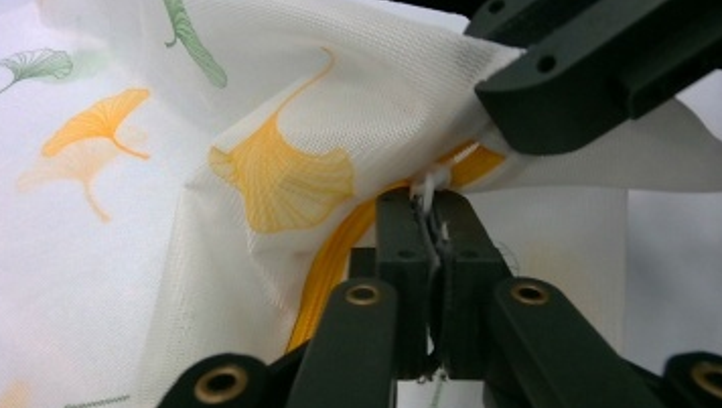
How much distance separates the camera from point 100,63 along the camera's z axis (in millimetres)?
276

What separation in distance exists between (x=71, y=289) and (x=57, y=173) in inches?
2.81

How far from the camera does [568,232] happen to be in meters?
0.17

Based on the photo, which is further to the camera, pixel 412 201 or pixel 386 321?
pixel 412 201

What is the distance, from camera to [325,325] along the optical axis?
6.4 cm

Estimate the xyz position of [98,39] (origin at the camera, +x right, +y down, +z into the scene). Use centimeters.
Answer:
(-16.7, -10.5, 28.4)

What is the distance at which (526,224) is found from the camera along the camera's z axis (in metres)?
0.17

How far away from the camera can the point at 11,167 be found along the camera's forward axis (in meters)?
0.21

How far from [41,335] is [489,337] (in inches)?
6.17

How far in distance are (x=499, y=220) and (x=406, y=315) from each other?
106mm

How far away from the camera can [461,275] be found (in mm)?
73

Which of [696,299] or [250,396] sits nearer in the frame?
[250,396]

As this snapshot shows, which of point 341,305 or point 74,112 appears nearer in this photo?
point 341,305

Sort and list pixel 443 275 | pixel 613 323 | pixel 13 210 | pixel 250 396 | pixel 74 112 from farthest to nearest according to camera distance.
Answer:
pixel 74 112 > pixel 13 210 > pixel 613 323 > pixel 443 275 > pixel 250 396

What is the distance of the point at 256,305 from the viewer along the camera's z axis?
0.426 ft

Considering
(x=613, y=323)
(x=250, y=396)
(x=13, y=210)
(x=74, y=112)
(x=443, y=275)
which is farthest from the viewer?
(x=74, y=112)

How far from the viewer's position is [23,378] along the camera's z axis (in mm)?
146

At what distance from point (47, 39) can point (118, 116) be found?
0.12 m

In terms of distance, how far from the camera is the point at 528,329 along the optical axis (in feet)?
0.20

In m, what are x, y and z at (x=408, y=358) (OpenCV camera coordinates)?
(0.008, 0.027, 0.077)

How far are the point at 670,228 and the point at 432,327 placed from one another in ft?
0.47

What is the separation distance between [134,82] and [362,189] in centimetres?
21.6

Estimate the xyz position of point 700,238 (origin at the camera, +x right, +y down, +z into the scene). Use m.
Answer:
(0.135, 0.014, 0.166)
